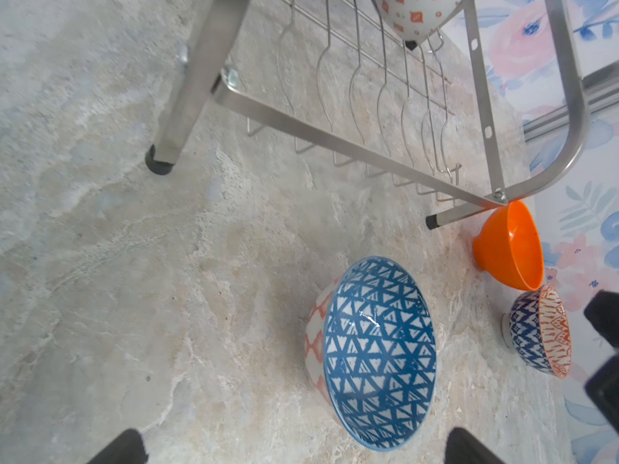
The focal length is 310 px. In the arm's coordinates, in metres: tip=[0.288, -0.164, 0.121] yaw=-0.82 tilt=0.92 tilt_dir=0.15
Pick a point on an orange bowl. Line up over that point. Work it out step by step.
Orange bowl: pixel (508, 254)
Spot straight below the gripper: (184, 398)
Gap right in the image ≈ 0.355 m
Gap up in the image ≈ 0.127 m
Image right, in the arm's axes = (cos(yaw), sin(yaw)) = (cos(-0.82), sin(-0.82)) = (0.682, -0.731)
Image up, in the arm's axes = (-sin(yaw), cos(yaw)) = (0.731, 0.682)
Move = gap right × image right + gap up × image up = 0.355 × (0.682, -0.731) + 0.127 × (0.731, 0.682) = (0.335, -0.173) m
Target = tip + move = (0.288, -0.164) + (0.335, -0.173) = (0.623, -0.337) m
Length of the move = √(0.335² + (-0.173)²) = 0.377 m
Lined up before moving (within 0.02 m)? 0.377 ≥ 0.02, so no
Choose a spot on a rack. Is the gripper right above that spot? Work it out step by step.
Rack: pixel (207, 79)
Spot straight below the gripper: (184, 398)
Gap right in the image ≈ -0.028 m, ignoring height (the point only appears right of the landing spot because of the viewpoint)
Gap up in the image ≈ 0.125 m
Image right, in the arm's axes = (cos(yaw), sin(yaw)) = (cos(-0.82), sin(-0.82)) = (0.682, -0.731)
Image up, in the arm's axes = (-sin(yaw), cos(yaw)) = (0.731, 0.682)
Move = gap right × image right + gap up × image up = -0.028 × (0.682, -0.731) + 0.125 × (0.731, 0.682) = (0.072, 0.106) m
Target = tip + move = (0.288, -0.164) + (0.072, 0.106) = (0.360, -0.058) m
Length of the move = √(0.072² + 0.106²) = 0.128 m
Lined up (within 0.02 m)? 0.128 ≥ 0.02, so no
